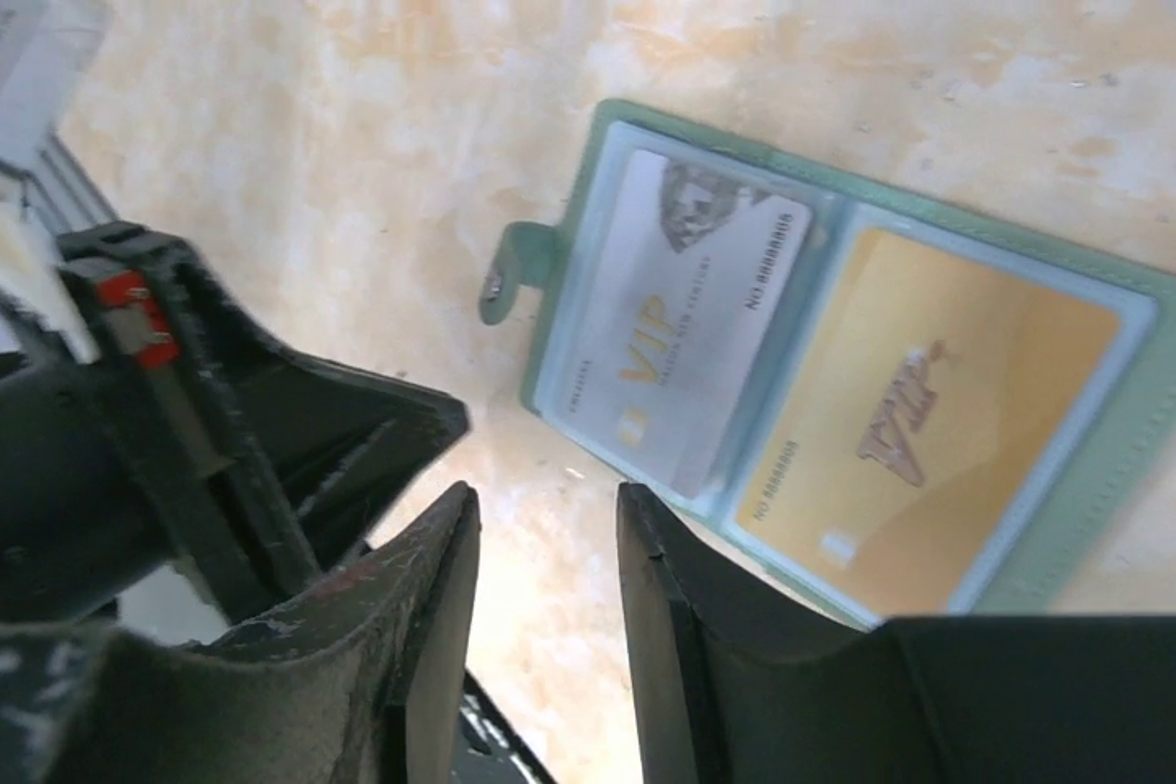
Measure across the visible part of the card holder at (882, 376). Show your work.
True size ≈ 18.4 cm
Opposite edges: (487, 283), (1129, 486)
Apparent size = √((1129 − 487)² + (486 − 283)²) = 673 px
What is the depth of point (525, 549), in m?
0.266
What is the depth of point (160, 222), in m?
0.421
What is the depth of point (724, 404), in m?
0.191
